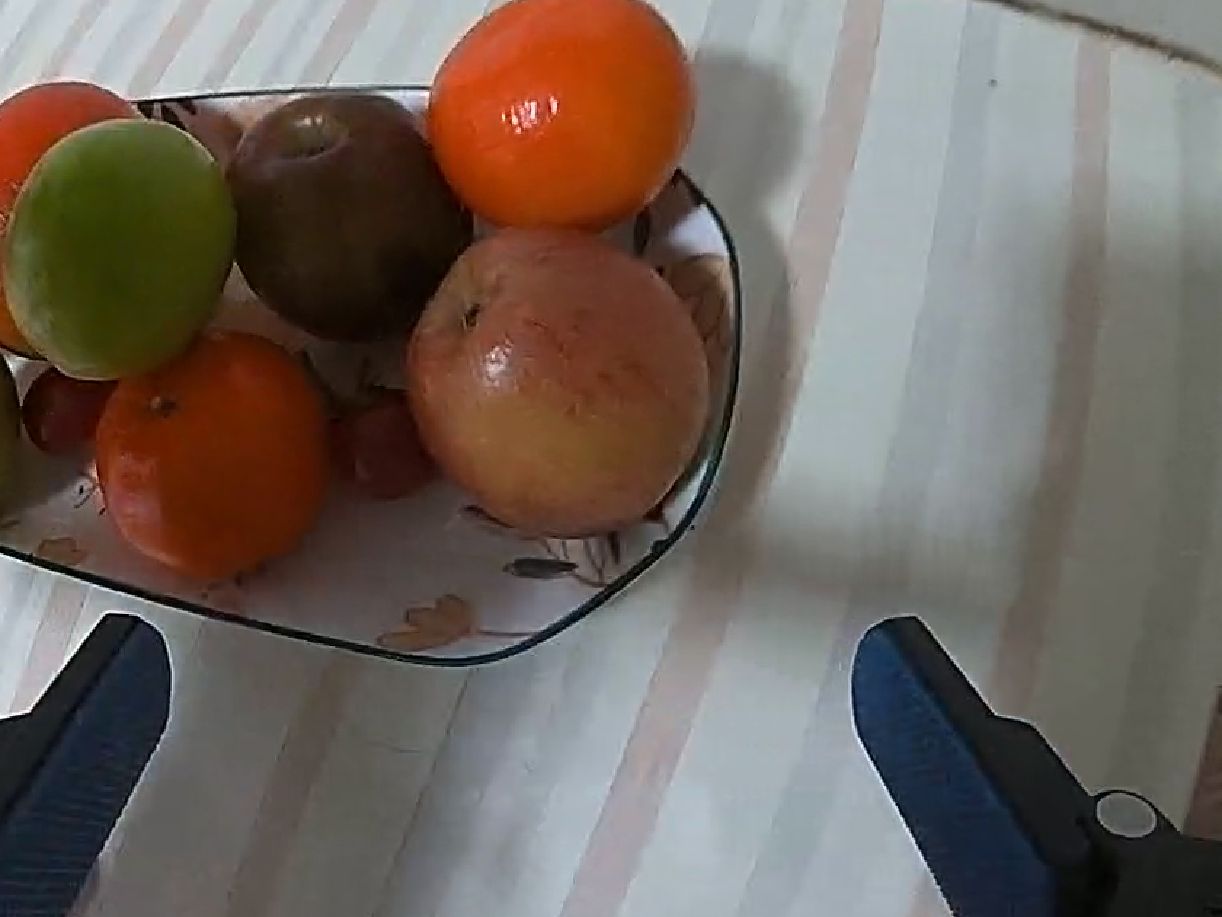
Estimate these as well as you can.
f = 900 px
width (the red apple at pixel (557, 368)) (centimeters): 6
the red apple at pixel (557, 368) depth value (centimeters): 17
the white flowered plate distance to camera (centimeters): 22
the orange at pixel (557, 120) observed depth (centimeters): 19
